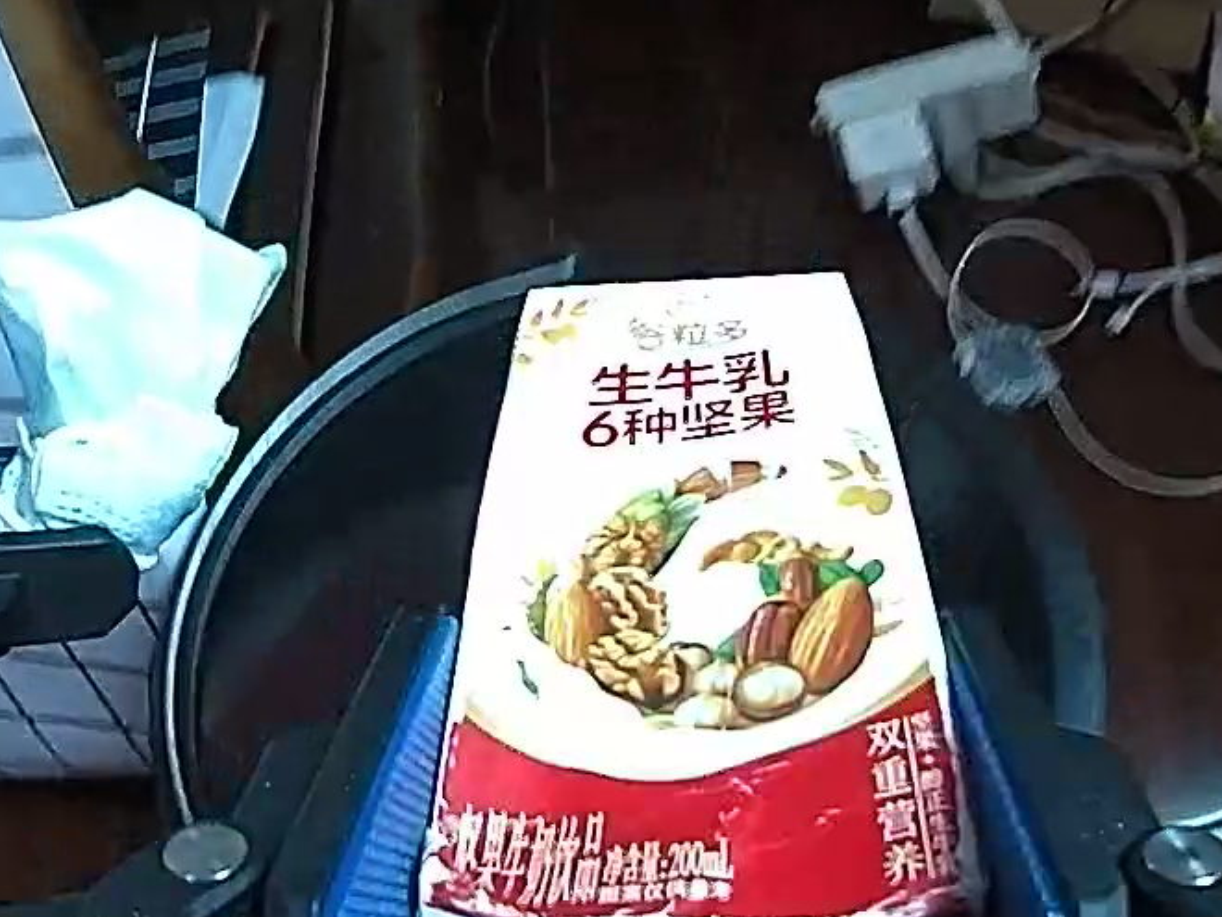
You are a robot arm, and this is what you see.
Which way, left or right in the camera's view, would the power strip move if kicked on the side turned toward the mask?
Right.

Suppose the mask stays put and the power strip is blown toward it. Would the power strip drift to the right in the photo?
No.

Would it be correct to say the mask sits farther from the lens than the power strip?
No.

